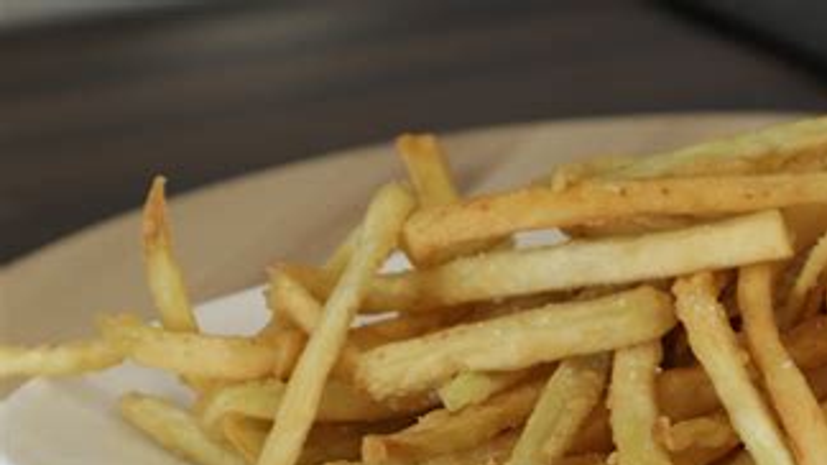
how long is the thing, the long fry @ (575, 264)
=> ~8.0 cm
Please report the distance between the lens and the long fry @ (575, 264).
=> ~49.3 cm
Any idea how wide the long fry @ (575, 264) is?
=> ~0.7 cm
